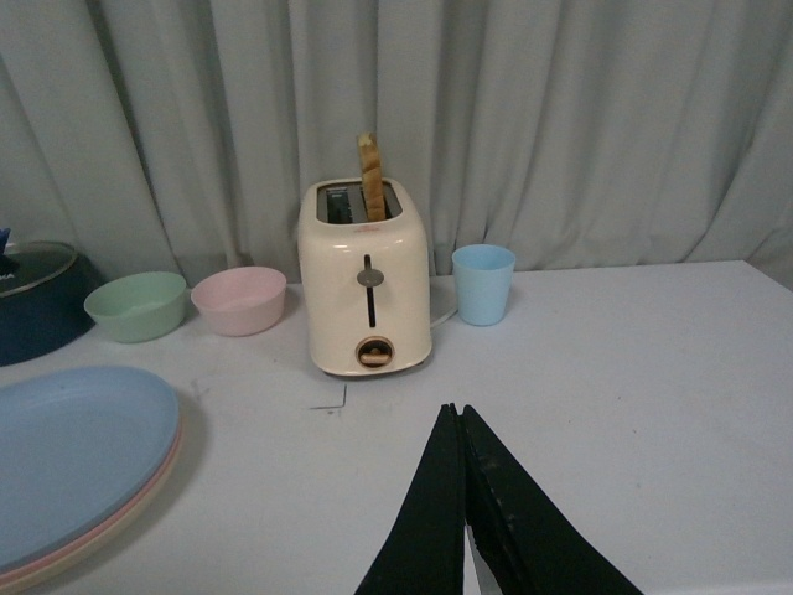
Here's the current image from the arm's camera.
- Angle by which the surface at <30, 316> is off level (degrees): 86°
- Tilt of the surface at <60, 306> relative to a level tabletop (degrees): 87°
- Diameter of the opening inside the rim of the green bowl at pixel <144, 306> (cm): 10.9 centimetres
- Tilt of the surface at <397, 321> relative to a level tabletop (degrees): 85°
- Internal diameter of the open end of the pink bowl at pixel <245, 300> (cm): 11.2 centimetres
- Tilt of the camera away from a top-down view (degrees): 61°
